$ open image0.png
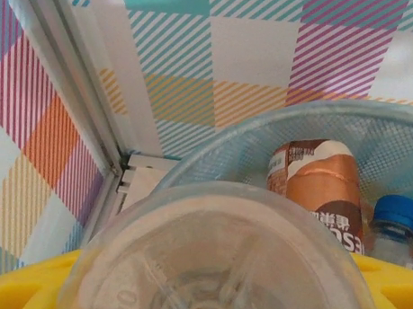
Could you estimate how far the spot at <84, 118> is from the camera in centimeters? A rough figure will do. 47 cm
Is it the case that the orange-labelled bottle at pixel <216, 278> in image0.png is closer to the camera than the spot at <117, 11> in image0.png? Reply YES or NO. YES
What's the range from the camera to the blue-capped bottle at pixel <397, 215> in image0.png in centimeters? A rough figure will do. 24 cm
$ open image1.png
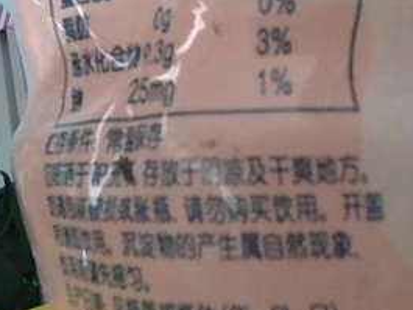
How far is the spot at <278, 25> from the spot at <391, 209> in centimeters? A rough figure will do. 2 cm
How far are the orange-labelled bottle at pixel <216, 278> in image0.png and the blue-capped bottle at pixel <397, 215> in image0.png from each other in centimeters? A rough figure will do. 21 cm
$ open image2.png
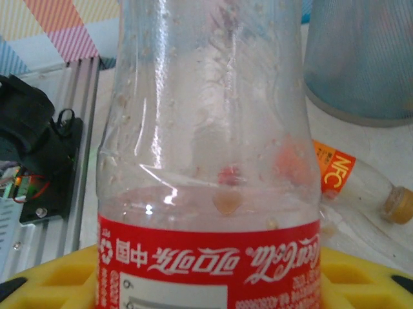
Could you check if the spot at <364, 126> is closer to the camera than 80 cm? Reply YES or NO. YES
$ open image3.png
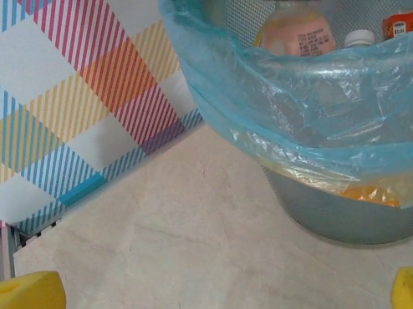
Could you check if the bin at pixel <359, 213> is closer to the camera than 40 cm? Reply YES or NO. YES
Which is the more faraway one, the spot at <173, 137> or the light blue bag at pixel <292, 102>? The spot at <173, 137>
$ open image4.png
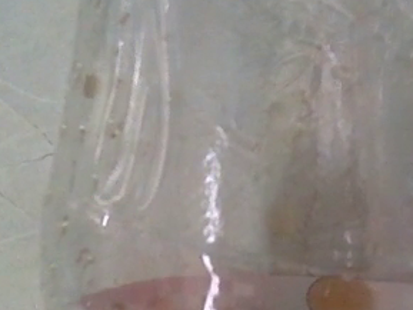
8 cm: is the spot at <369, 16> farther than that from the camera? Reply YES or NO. YES
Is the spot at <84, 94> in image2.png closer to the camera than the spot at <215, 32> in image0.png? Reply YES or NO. NO
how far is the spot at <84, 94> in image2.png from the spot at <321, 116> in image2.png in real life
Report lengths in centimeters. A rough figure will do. 46 cm
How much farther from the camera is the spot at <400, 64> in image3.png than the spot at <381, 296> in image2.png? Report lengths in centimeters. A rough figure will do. 7 cm
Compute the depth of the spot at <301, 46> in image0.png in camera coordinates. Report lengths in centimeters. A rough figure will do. 35 cm
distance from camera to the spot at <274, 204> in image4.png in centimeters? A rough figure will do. 10 cm
